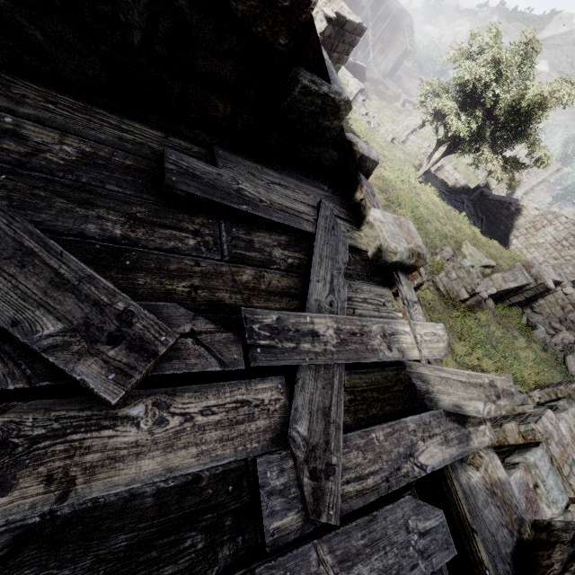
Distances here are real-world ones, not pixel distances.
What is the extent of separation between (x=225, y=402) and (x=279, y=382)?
35 cm

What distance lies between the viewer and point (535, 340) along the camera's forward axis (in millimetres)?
13656

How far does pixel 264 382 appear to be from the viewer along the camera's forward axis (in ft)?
5.41

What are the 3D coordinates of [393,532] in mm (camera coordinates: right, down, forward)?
(601, 1382, 1623)

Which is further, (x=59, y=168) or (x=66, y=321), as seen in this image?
(x=59, y=168)

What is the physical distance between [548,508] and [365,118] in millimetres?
30749

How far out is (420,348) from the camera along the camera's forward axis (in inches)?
107

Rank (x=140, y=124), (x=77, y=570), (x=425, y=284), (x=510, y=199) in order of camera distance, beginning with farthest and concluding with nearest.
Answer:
(x=510, y=199)
(x=425, y=284)
(x=140, y=124)
(x=77, y=570)

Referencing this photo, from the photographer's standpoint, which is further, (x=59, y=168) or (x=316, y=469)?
(x=59, y=168)

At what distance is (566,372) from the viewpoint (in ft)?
43.4

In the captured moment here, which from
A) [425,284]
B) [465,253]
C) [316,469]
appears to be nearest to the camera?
[316,469]

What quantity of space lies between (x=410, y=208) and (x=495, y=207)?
1712 cm

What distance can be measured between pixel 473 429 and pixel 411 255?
1.70 metres

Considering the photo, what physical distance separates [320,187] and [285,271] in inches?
58.6

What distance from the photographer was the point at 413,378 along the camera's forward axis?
97.4 inches

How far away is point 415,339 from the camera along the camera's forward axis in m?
2.73

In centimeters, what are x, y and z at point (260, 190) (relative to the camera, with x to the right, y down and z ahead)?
(-23, -83, 246)

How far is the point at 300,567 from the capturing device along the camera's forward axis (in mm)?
1299

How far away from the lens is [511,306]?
15.3 metres

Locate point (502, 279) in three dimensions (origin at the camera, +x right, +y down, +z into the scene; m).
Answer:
(9.97, -0.35, 13.32)

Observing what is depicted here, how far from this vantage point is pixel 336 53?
42.8 feet

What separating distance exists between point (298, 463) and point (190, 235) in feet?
4.95
